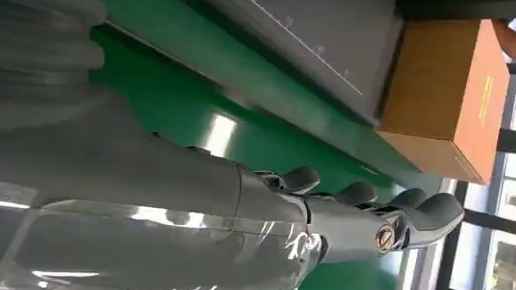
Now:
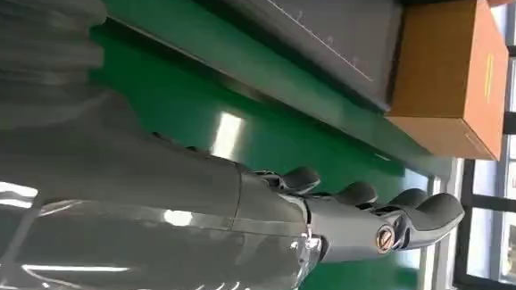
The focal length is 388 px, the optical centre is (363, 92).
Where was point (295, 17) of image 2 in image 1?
[285, 25]
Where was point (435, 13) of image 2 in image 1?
[436, 30]
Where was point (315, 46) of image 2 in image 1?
[305, 56]
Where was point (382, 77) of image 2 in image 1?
[375, 90]
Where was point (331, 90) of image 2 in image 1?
[320, 100]
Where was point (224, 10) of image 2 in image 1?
[210, 12]
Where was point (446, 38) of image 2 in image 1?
[445, 57]
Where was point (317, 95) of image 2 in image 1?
[304, 104]
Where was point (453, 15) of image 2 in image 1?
[455, 34]
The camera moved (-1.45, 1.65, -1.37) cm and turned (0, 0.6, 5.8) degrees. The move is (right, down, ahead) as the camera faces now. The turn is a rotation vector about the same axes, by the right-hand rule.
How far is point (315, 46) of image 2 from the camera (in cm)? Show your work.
Same point in image 1: (305, 56)
Lens distortion: small
With the camera's turn undone = (305, 56) rotated by (0, -0.6, -5.8) degrees = (297, 62)
Disparity in x = 297 - 315 = -18 px
Pixels from centre = 297 - 363 = -66 px
Depth = (focal length * move right - pixels from centre * move ahead) / disparity = (388 * (-1.45) - (-66) * (-1.37)) / (-18) = (-562.6 - 90.42) / (-18) = -653.02 / (-18) = 36.3 cm
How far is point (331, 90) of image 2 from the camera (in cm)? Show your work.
Same point in image 1: (320, 100)
Lens distortion: small
With the camera's turn undone = (320, 100) rotated by (0, -0.6, -5.8) degrees = (317, 105)
Disparity in y = 105 - 90 = 15 px
Pixels from centre = 105 - 92 = 13 px
Depth = (focal length * move down - pixels from centre * move ahead) / disparity = (388 * 1.65 - 13 * (-1.37)) / 15 = (640.2 - (-17.81)) / 15 = 658.01 / 15 = 43.9 cm
